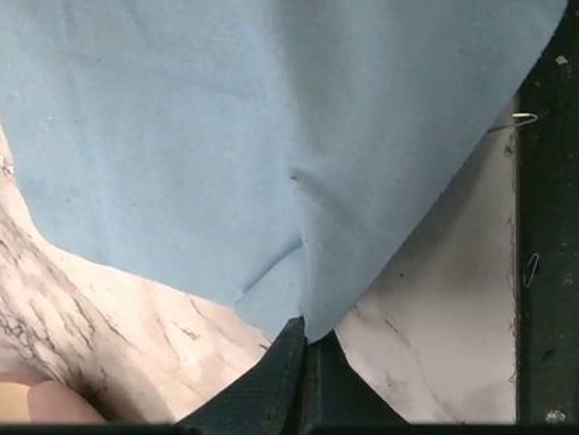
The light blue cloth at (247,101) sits 13 cm from the camera.
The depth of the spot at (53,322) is 22 cm.
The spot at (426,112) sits 11 cm from the camera.
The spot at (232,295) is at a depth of 17 cm.
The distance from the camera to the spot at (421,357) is 16 cm.
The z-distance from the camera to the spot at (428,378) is 16 cm.
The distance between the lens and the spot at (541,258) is 13 cm.
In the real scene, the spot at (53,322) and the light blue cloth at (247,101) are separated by 14 cm, point to point.
